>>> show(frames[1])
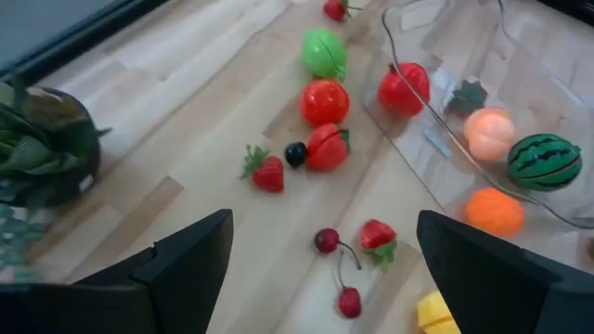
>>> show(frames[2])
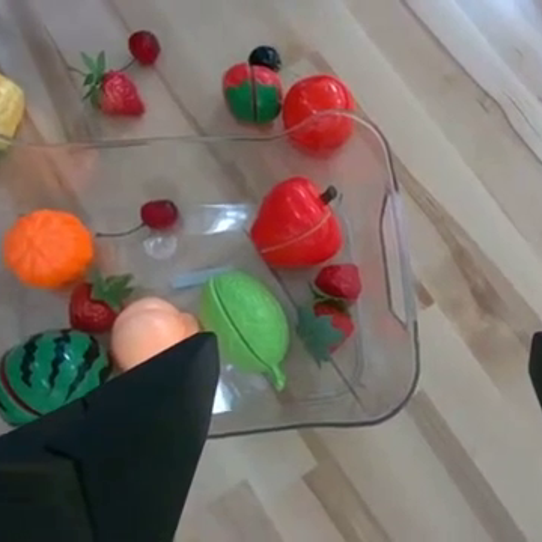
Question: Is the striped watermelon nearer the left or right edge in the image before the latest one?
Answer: right

